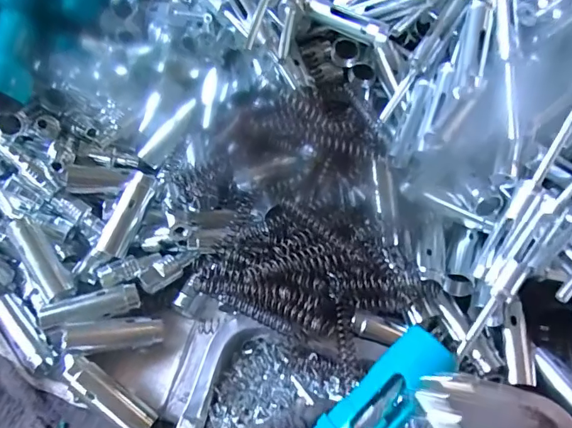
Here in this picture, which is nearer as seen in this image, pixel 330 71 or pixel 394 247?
pixel 394 247

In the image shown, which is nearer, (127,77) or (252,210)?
(252,210)

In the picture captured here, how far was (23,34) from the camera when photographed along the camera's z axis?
41.3 centimetres

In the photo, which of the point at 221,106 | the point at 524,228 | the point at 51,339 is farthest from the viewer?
the point at 221,106

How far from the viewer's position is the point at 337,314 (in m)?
0.328

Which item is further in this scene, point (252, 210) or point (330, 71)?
point (330, 71)

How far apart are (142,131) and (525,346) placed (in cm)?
35.2

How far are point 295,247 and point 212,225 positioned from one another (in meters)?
0.074

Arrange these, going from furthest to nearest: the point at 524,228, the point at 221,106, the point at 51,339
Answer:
the point at 221,106 > the point at 51,339 > the point at 524,228

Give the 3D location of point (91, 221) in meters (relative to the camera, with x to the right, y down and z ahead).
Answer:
(-0.162, 0.006, 0.377)

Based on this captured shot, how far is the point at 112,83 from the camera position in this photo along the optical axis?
0.401m

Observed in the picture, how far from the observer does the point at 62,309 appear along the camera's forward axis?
1.115 ft

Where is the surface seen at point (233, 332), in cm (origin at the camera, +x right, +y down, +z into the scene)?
(-3.7, 8.4, 32.1)

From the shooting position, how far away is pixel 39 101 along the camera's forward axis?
1.375ft

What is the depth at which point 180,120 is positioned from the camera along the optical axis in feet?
1.285

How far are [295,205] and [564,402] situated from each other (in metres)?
0.235

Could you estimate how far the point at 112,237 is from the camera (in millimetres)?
360

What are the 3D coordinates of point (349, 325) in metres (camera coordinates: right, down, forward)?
(0.045, 0.079, 0.323)

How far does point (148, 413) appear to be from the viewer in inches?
12.42

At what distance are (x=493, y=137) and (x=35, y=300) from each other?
377mm

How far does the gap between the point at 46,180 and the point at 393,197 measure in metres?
0.282

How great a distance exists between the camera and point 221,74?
400 millimetres

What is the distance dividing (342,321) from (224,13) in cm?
25.9
